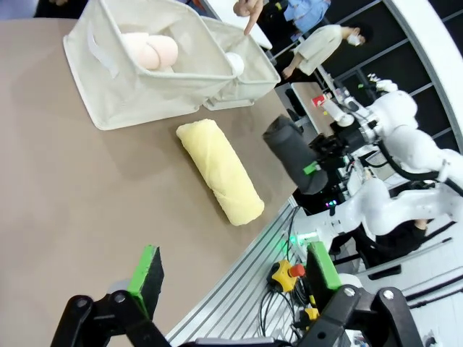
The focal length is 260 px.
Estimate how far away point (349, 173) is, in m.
1.968
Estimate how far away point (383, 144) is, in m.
0.589
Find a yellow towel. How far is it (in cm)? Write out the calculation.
Location: (221, 168)
Opposite edges: (193, 123), (252, 219)
Size in pixels = sqrt((252 - 193)^2 + (219 - 123)^2) = 113 px
True size ≈ 21.1 cm
Distance = focal length * true size / size in pixels = 260 * 21.1 / 113 = 48.5 cm
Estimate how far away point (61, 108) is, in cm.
33.4
